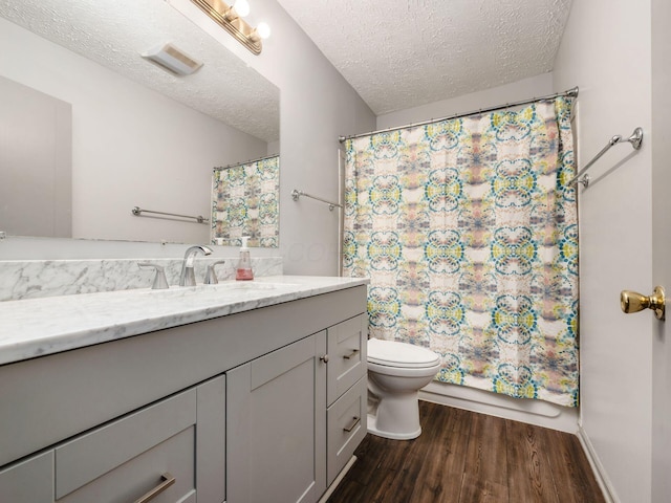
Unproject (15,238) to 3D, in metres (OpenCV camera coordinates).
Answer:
(-0.85, -0.03, 0.82)

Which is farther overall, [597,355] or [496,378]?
[496,378]

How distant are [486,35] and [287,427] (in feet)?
7.59

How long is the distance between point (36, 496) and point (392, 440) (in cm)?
155

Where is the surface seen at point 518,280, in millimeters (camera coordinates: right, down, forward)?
(1053, 166, 1788)

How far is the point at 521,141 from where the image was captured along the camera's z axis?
1803 mm

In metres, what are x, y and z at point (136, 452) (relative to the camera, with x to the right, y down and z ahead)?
(-0.35, 0.35, 0.54)

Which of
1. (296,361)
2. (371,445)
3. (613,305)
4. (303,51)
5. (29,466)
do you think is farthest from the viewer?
(303,51)

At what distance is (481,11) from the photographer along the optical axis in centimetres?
170

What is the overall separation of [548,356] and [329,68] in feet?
7.49

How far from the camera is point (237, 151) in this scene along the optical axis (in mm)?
1477

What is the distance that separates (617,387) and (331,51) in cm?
232

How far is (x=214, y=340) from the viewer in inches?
27.5

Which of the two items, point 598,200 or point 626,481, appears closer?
point 626,481

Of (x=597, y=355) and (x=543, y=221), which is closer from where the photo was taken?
(x=597, y=355)

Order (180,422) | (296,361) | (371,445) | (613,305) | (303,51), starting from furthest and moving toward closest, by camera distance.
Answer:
(303,51), (371,445), (613,305), (296,361), (180,422)

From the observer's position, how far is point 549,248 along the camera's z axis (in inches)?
67.3

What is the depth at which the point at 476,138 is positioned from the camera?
1.93 metres

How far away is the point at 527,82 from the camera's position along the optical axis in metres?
2.29

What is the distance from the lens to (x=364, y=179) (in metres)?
2.27

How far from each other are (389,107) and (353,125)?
1.56 feet

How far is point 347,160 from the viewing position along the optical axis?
233cm

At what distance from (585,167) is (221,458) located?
5.81 ft
